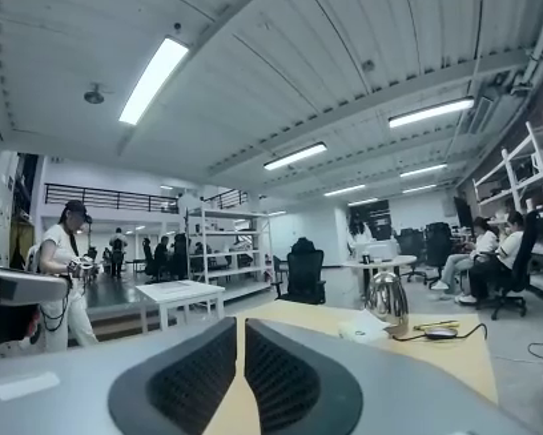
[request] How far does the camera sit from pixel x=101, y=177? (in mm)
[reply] 5648 mm
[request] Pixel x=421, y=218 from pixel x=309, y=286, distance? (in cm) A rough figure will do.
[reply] 385 cm
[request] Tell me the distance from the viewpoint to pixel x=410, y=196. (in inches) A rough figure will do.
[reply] 182 in
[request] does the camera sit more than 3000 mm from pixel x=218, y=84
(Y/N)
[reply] N
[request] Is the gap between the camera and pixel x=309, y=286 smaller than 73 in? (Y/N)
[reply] N
